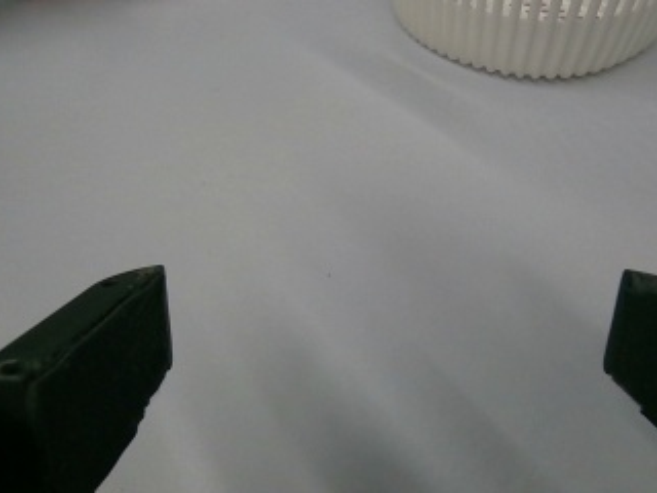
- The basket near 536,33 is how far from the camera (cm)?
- Its depth is about 19.6 centimetres.
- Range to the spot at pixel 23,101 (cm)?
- 27.2 centimetres.
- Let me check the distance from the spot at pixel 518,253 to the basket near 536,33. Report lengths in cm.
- approx 10.6 centimetres
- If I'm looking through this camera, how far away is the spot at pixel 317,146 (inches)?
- It's about 8.3 inches away.
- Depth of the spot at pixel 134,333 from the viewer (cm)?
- The camera is 7.7 centimetres from the spot at pixel 134,333.
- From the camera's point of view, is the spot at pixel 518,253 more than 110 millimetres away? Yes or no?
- yes
